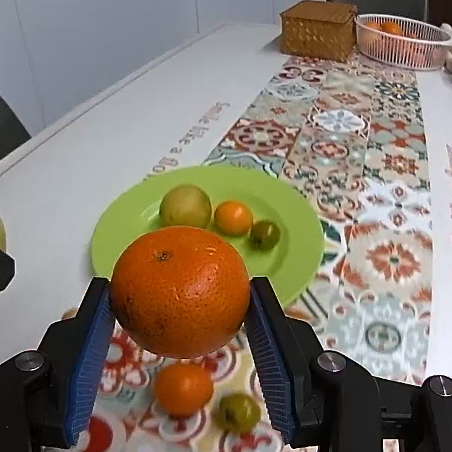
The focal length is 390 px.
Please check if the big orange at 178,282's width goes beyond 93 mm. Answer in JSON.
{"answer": false}
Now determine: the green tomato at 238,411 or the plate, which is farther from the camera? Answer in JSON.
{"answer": "plate"}
